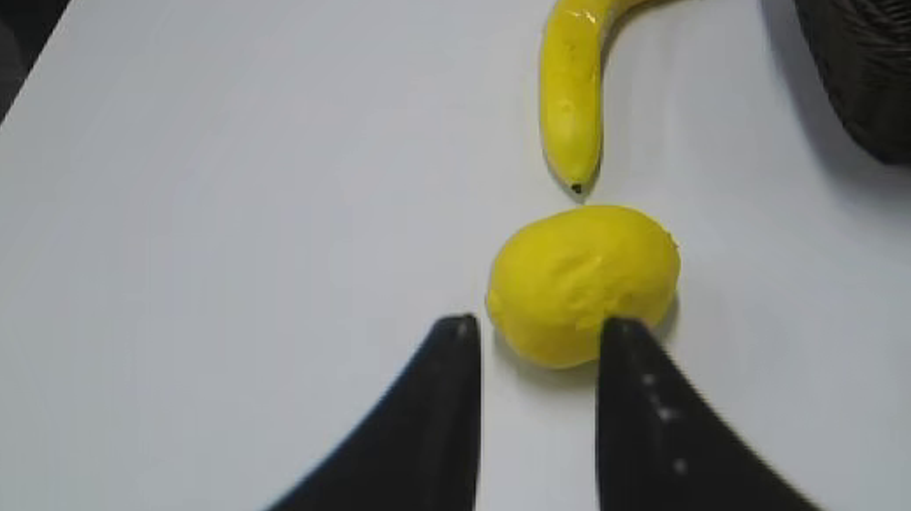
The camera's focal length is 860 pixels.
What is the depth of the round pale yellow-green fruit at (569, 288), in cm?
36.9
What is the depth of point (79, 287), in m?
0.417
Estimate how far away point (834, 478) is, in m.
0.346
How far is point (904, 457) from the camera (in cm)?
35.1
